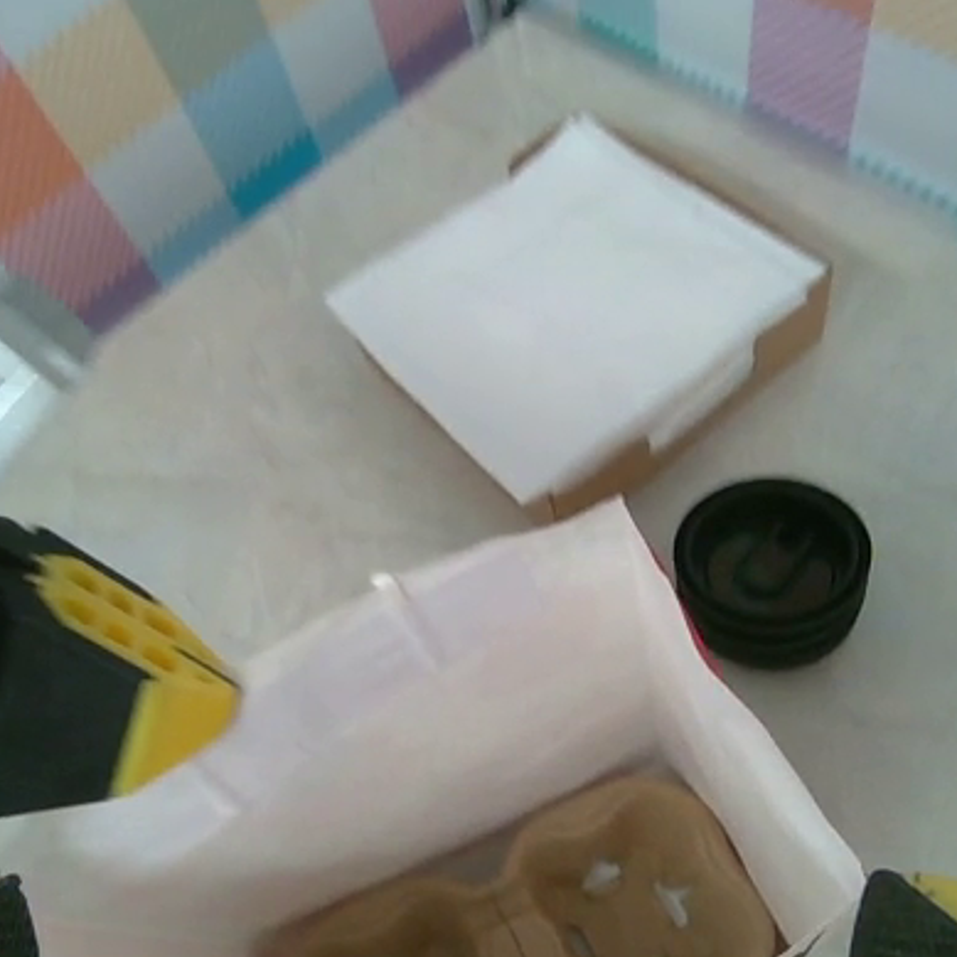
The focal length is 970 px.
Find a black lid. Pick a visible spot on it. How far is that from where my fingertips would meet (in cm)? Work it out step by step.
Where the fingertips would meet: pixel (441, 928), depth ≈ 9.3 cm
Black lid: pixel (768, 549), depth ≈ 48.0 cm
Ahead = object depth - fingertip depth = 48.0 - 9.3 = 38.7 cm
Right of the fingertips ≈ 16.9 cm
Down from the fingertips ≈ -4.2 cm
Total distance = √(ahead² + right² + down²) = √(38.7² + 16.9² + (-4.2)²) = 42.4 cm
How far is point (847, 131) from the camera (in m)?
0.64
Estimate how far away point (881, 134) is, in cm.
61.6
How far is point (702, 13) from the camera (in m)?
0.67
